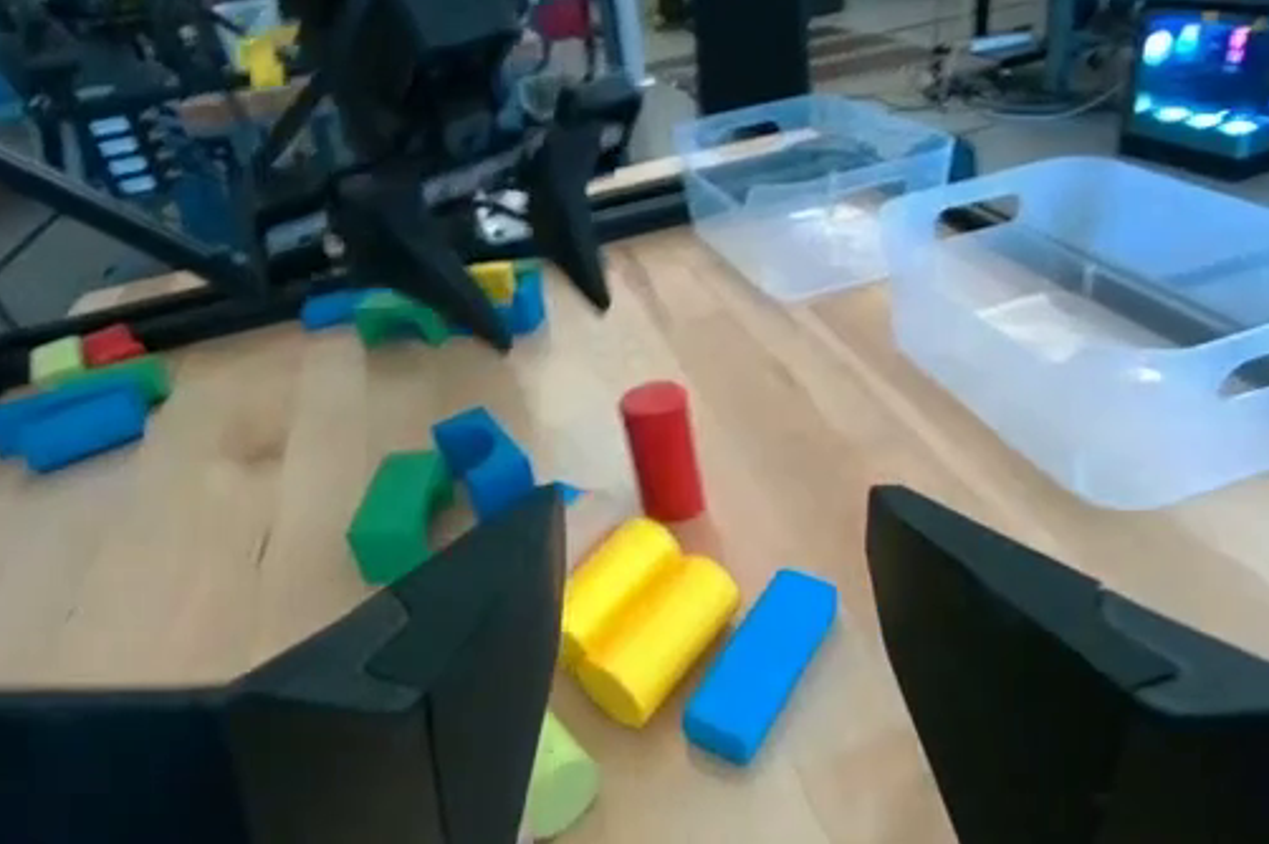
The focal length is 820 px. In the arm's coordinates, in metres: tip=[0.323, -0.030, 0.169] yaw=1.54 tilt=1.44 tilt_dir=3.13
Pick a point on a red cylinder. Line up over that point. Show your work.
Red cylinder: pixel (653, 408)
Going straight down, the gripper lands: below the picture
Offset right in the picture ≈ -0.019 m
Offset up in the picture ≈ 0.215 m
Picture right, in the arm's axes = (cos(yaw), sin(yaw)) = (cos(1.54), sin(1.54)) = (0.031, 1.000)
Picture up, in the arm's axes = (-sin(yaw), cos(yaw)) = (-1.000, 0.031)
Move = offset right × picture right + offset up × picture up = -0.019 × (0.031, 1.000) + 0.215 × (-1.000, 0.031) = (-0.216, -0.012) m
Goal = tip + move = (0.323, -0.030) + (-0.216, -0.012) = (0.107, -0.042) m
Length of the move = √((-0.216)² + (-0.012)²) = 0.216 m
Lined up before moving (within 0.02 m)? 0.216 ≥ 0.02, so no
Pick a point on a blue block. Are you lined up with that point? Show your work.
Blue block: pixel (731, 711)
Going straight down, the gripper lands: below the picture
Offset right in the picture ≈ -0.002 m
Offset up in the picture ≈ 0.101 m
Picture right, in the arm's axes = (cos(yaw), sin(yaw)) = (cos(1.54), sin(1.54)) = (0.031, 1.000)
Picture up, in the arm's axes = (-sin(yaw), cos(yaw)) = (-1.000, 0.031)
Move = offset right × picture right + offset up × picture up = -0.002 × (0.031, 1.000) + 0.101 × (-1.000, 0.031) = (-0.101, 0.001) m
Goal = tip + move = (0.323, -0.030) + (-0.101, 0.001) = (0.222, -0.029) m
Length of the move = √((-0.101)² + 0.001²) = 0.101 m
Lined up (within 0.02 m)? 0.101 ≥ 0.02, so no
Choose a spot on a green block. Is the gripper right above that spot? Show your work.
Green block: pixel (413, 486)
Going straight down, the gripper lands: below the picture
Offset right in the picture ≈ -0.135 m
Offset up in the picture ≈ 0.229 m
Picture right, in the arm's axes = (cos(yaw), sin(yaw)) = (cos(1.54), sin(1.54)) = (0.031, 1.000)
Picture up, in the arm's axes = (-sin(yaw), cos(yaw)) = (-1.000, 0.031)
Move = offset right × picture right + offset up × picture up = -0.135 × (0.031, 1.000) + 0.229 × (-1.000, 0.031) = (-0.233, -0.128) m
Goal = tip + move = (0.323, -0.030) + (-0.233, -0.128) = (0.090, -0.158) m
Length of the move = √((-0.233)² + (-0.128)²) = 0.266 m
Lined up (within 0.02 m)? 0.266 ≥ 0.02, so no
